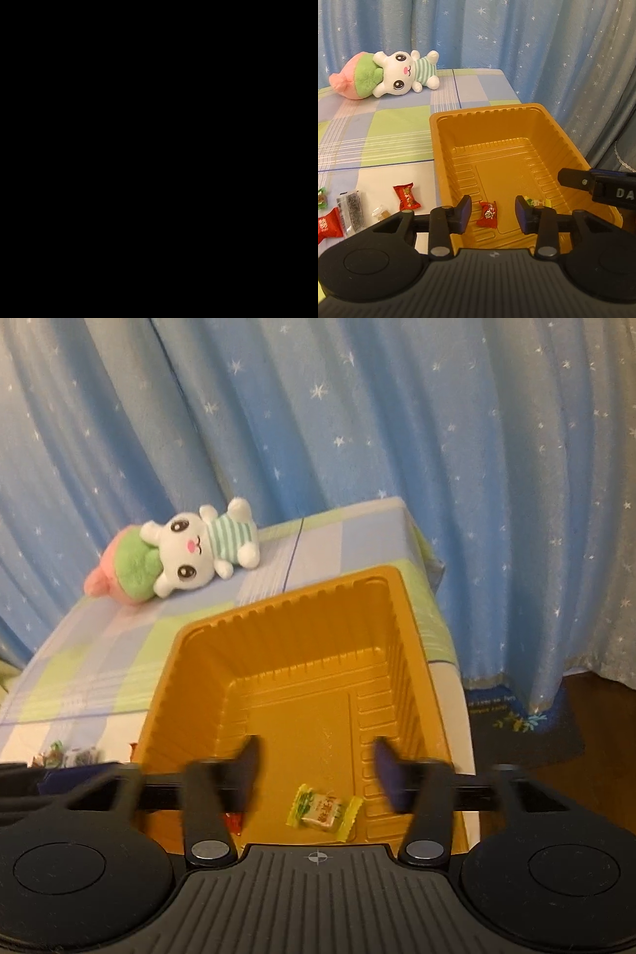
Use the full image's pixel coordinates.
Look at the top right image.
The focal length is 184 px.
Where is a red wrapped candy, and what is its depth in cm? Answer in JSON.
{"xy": [488, 214], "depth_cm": 24.0}
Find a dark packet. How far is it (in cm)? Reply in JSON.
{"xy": [351, 212], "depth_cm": 19.9}
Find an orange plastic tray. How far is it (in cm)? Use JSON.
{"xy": [496, 115], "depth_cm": 32.4}
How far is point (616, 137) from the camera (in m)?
1.048
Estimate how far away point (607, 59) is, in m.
0.779
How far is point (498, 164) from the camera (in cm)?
32.0
